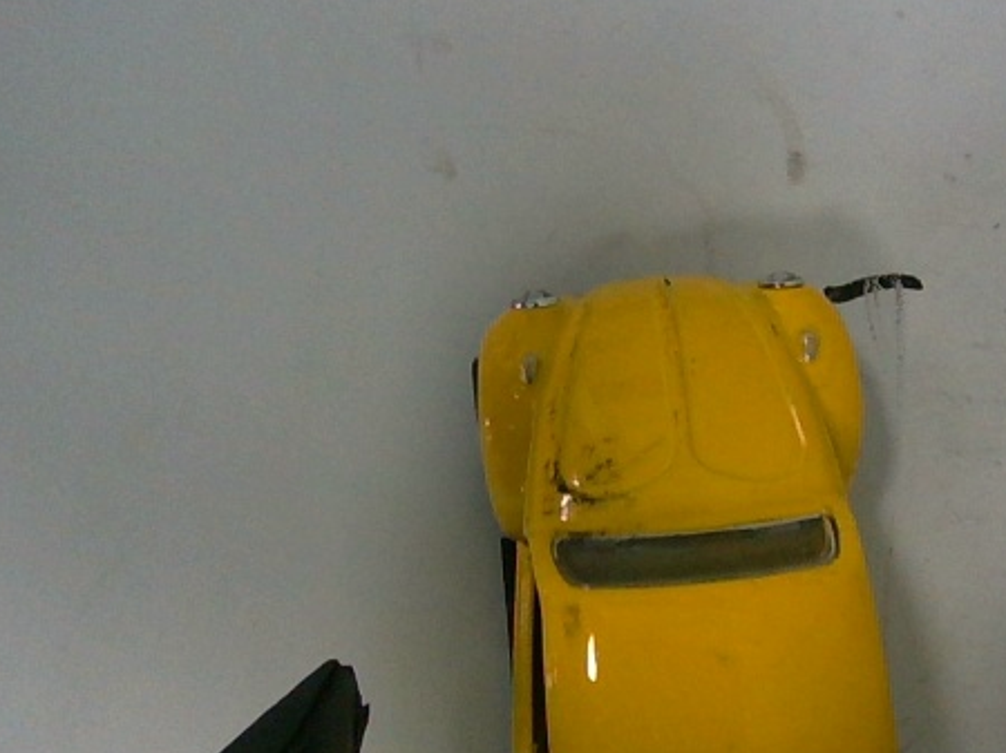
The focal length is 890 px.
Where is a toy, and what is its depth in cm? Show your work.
Location: (705, 736)
Edge pixels: (513, 658), (876, 627)
Apparent size = sqrt((876 - 513)^2 + (658 - 627)^2) = 364 px
Real size: about 4.0 cm
Distance = focal length * real size / apparent size = 890 * 4.0 / 364 = 9.8 cm
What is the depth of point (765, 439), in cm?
10.0
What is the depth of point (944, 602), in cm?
12.9
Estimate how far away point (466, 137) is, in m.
0.135
